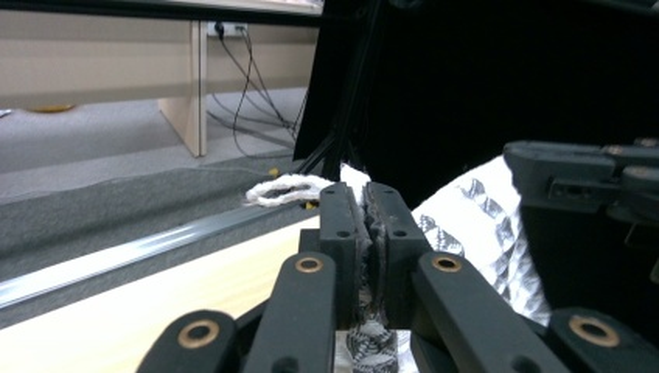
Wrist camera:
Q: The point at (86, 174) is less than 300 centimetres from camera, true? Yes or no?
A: Yes
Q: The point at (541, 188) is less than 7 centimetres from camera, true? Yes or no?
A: No
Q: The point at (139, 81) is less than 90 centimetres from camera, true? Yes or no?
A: No
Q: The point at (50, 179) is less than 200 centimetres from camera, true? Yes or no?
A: Yes
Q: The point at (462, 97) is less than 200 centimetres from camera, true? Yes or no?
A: Yes
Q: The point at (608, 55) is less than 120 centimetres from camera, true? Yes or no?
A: Yes
